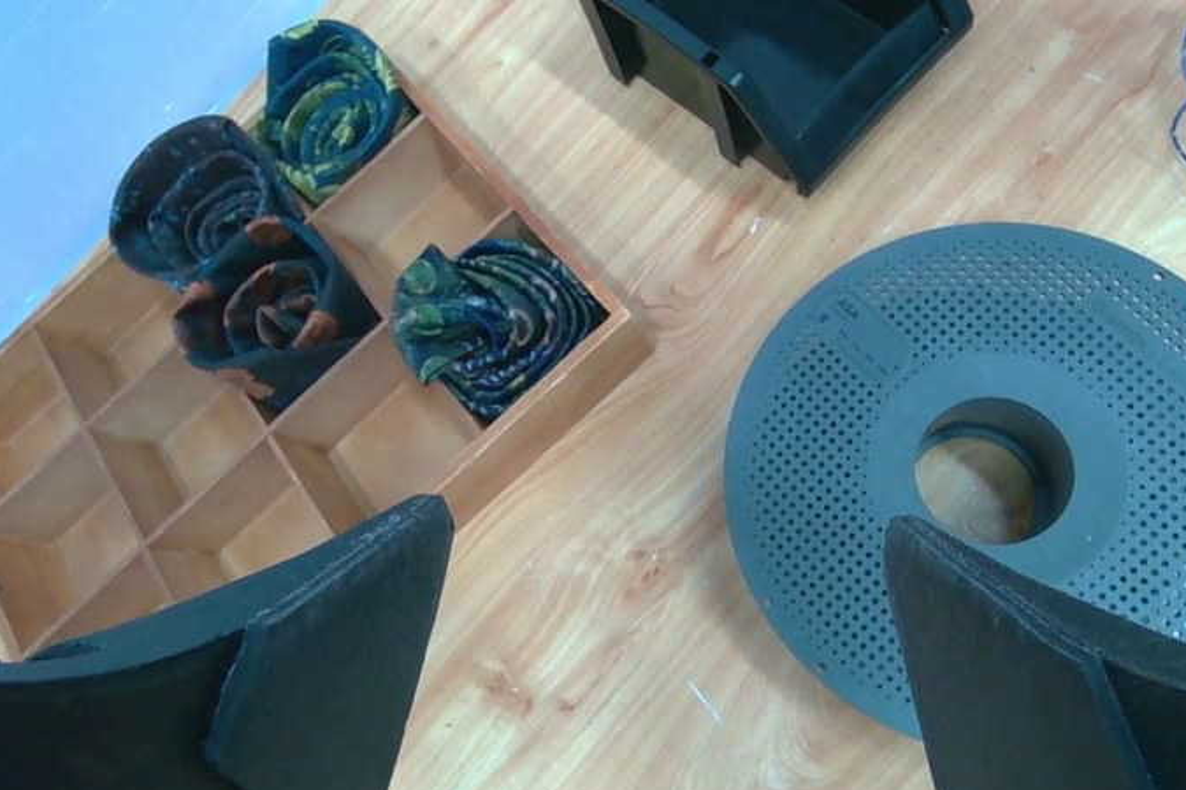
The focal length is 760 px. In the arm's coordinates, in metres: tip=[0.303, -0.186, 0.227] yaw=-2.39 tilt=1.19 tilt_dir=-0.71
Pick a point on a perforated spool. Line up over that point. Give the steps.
Perforated spool: pixel (1141, 404)
Spot straight below the gripper: (767, 594)
Error right in the picture ≈ 0.135 m
Error up in the picture ≈ 0.065 m
Picture right, in the arm's axes = (cos(yaw), sin(yaw)) = (cos(-2.39), sin(-2.39)) = (-0.731, -0.683)
Picture up, in the arm's axes = (-sin(yaw), cos(yaw)) = (0.683, -0.731)
Move = error right * picture right + error up * picture up = 0.135 * (-0.731, -0.683) + 0.065 * (0.683, -0.731) = (-0.054, -0.140) m
New position = tip + move = (0.303, -0.186) + (-0.054, -0.140) = (0.249, -0.326) m
Distance to move = sqrt((-0.054)^2 + (-0.140)^2) = 0.150 m
Lined up before the move (within 0.02 m)? 0.150 >= 0.02, so no
